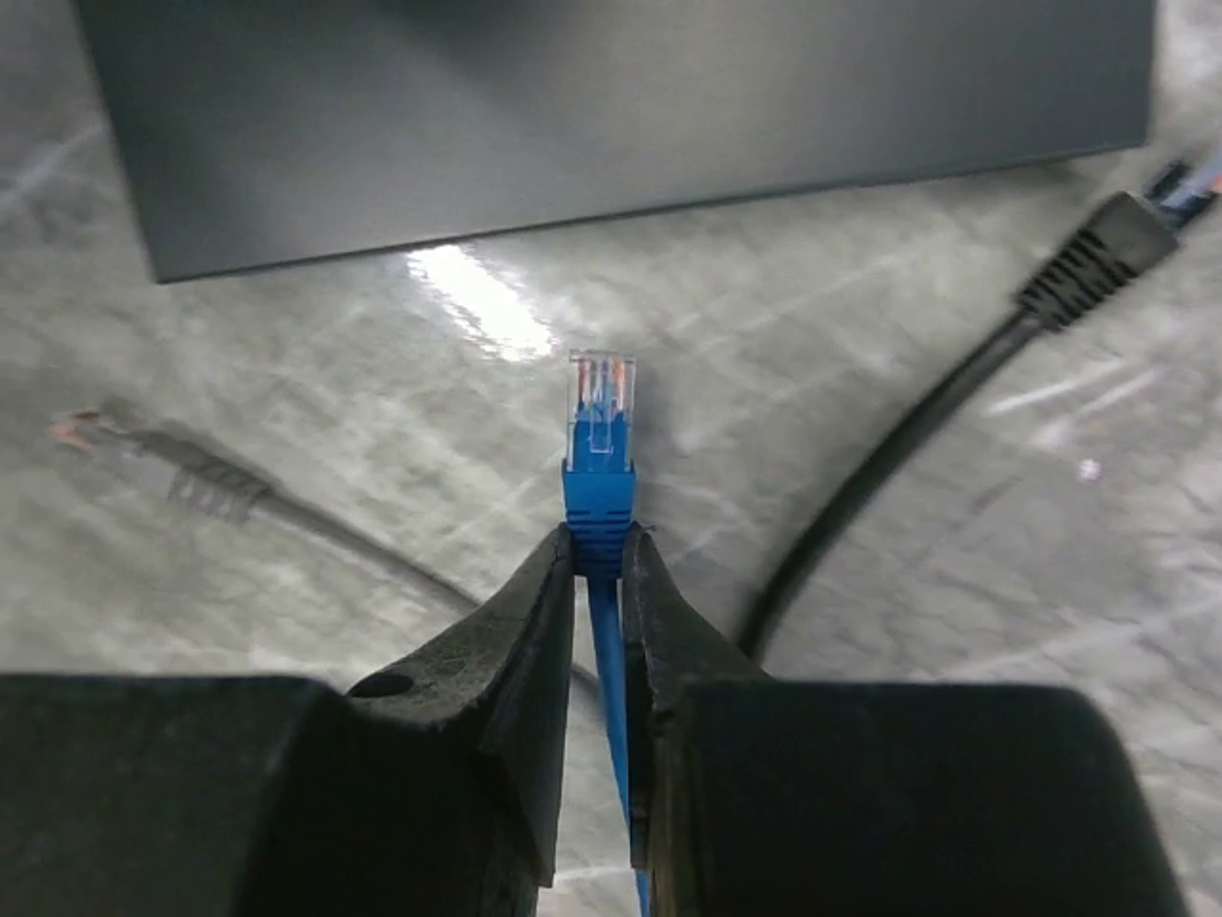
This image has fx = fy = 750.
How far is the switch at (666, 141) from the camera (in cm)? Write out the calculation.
Physical span ≈ 15.9 cm
Edge pixels: (115, 141), (1144, 141)
Span in pixels = 1144 - 115 = 1029 px
Distance from the camera = focal length × physical span / span in pixels = 750 × 15.9 / 1029 = 11.6 cm
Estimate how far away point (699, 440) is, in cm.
15.0
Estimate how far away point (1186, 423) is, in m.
0.138
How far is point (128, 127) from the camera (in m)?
0.122
